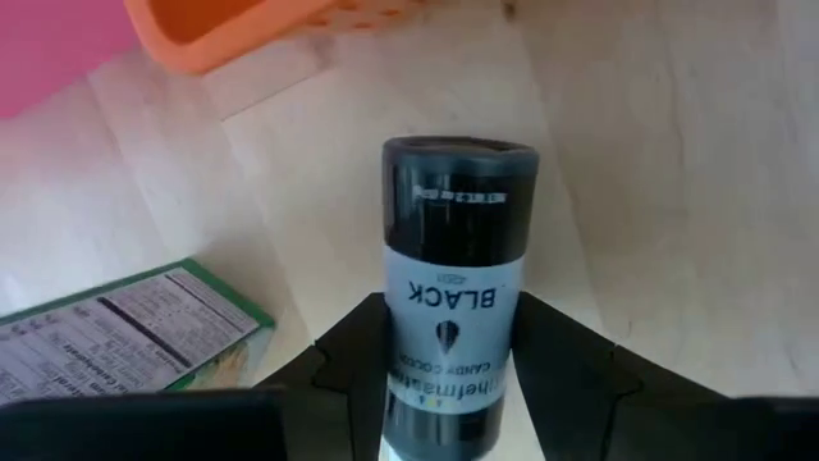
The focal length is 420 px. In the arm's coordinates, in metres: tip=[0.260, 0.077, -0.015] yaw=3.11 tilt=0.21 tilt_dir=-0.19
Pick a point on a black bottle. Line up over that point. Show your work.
Black bottle: pixel (458, 179)
Where the gripper would land: (451, 307)
Gap right in the picture ≈ 0.004 m
Gap up in the picture ≈ 0.039 m
Picture right, in the arm's axes = (cos(yaw), sin(yaw)) = (cos(3.11), sin(3.11)) = (-1.000, 0.032)
Picture up, in the arm's axes = (-sin(yaw), cos(yaw)) = (-0.032, -1.000)
Move = gap right × picture right + gap up × picture up = 0.004 × (-1.000, 0.032) + 0.039 × (-0.032, -1.000) = (-0.005, -0.039) m
Goal = tip + move = (0.260, 0.077) + (-0.005, -0.039) = (0.255, 0.038) m
Distance to move = √((-0.005)² + (-0.039)²) = 0.039 m
Lined up to begin with (within 0.02 m)? 0.039 ≥ 0.02, so no
